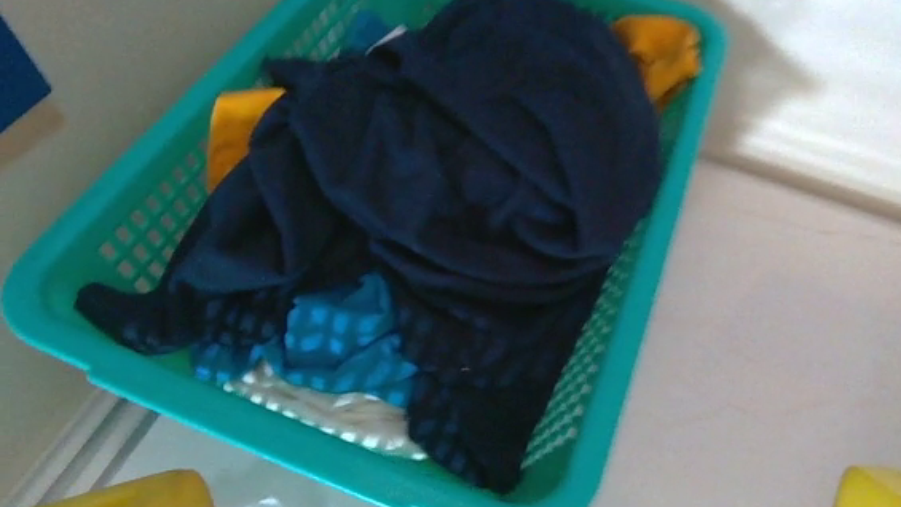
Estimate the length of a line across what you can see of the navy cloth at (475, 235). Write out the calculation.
Actual size ≈ 18.3 cm
Edge pixels: (255, 130), (597, 294)
Size in the image = √((597 - 255)² + (294 - 130)²) = 379 px
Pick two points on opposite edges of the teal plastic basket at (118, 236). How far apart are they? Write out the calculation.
Actual size ≈ 26.2 cm
Edge pixels: (142, 136), (654, 291)
Size in the image = √((654 - 142)² + (291 - 136)²) = 535 px
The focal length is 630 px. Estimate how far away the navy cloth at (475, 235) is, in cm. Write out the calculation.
Distance = focal length × actual size / size in the image = 630 × 18.3 / 379 = 30.4 cm
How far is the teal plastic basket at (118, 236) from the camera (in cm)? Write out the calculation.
Distance = focal length × actual size / size in the image = 630 × 26.2 / 535 = 30.9 cm
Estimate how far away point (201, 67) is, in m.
0.379
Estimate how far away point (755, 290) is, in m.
0.413
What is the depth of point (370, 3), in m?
0.438
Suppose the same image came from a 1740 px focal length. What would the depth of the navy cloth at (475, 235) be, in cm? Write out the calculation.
Distance = focal length × actual size / size in the image = 1740 × 18.3 / 379 = 84.0 cm
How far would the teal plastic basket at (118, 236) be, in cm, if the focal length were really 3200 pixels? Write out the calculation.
Distance = focal length × actual size / size in the image = 3200 × 26.2 / 535 = 156.7 cm
